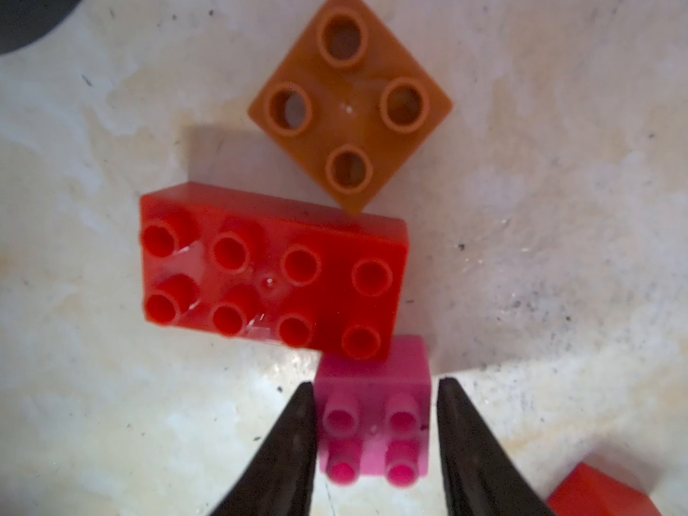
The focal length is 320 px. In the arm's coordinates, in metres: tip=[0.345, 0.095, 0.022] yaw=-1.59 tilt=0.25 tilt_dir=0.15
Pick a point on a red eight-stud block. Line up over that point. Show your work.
Red eight-stud block: pixel (270, 272)
Going straight down, the gripper lands at: (375, 409)
Error right in the picture ≈ -0.025 m
Error up in the picture ≈ 0.043 m
Picture right, in the arm's axes = (cos(yaw), sin(yaw)) = (cos(-1.59), sin(-1.59)) = (-0.019, -1.000)
Picture up, in the arm's axes = (-sin(yaw), cos(yaw)) = (1.000, -0.019)
Move = error right * picture right + error up * picture up = -0.025 * (-0.019, -1.000) + 0.043 * (1.000, -0.019) = (0.043, 0.024) m
New position = tip + move = (0.345, 0.095) + (0.043, 0.024) = (0.388, 0.119) m
Distance to move = sqrt(0.043^2 + 0.024^2) = 0.049 m
Lined up before moving (within 0.02 m)? 0.049 >= 0.02, so no
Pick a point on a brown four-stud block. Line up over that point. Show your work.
Brown four-stud block: pixel (349, 94)
Going straight down, the gripper lands at: (375, 409)
Error right in the picture ≈ -0.005 m
Error up in the picture ≈ 0.080 m
Picture right, in the arm's axes = (cos(yaw), sin(yaw)) = (cos(-1.59), sin(-1.59)) = (-0.019, -1.000)
Picture up, in the arm's axes = (-sin(yaw), cos(yaw)) = (1.000, -0.019)
Move = error right * picture right + error up * picture up = -0.005 * (-0.019, -1.000) + 0.080 * (1.000, -0.019) = (0.080, 0.003) m
New position = tip + move = (0.345, 0.095) + (0.080, 0.003) = (0.425, 0.098) m
Distance to move = sqrt(0.080^2 + 0.003^2) = 0.080 m
Lined up before moving (within 0.02 m)? 0.080 >= 0.02, so no
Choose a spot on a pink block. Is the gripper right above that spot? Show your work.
Pink block: pixel (374, 420)
Going straight down, the gripper lands at: (375, 409)
Error right in the picture ≈ 0.001 m
Error up in the picture ≈ 0.005 m (measured in the arm's xy plane; from this camera angle, the point appears below the landing spot)
Picture right, in the arm's axes = (cos(yaw), sin(yaw)) = (cos(-1.59), sin(-1.59)) = (-0.019, -1.000)
Picture up, in the arm's axes = (-sin(yaw), cos(yaw)) = (1.000, -0.019)
Move = error right * picture right + error up * picture up = 0.001 * (-0.019, -1.000) + 0.005 * (1.000, -0.019) = (0.005, -0.001) m
New position = tip + move = (0.345, 0.095) + (0.005, -0.001) = (0.350, 0.094) m
Distance to move = sqrt(0.005^2 + (-0.001)^2) = 0.005 m
Lined up (within 0.02 m)? 0.005 < 0.02, so yes
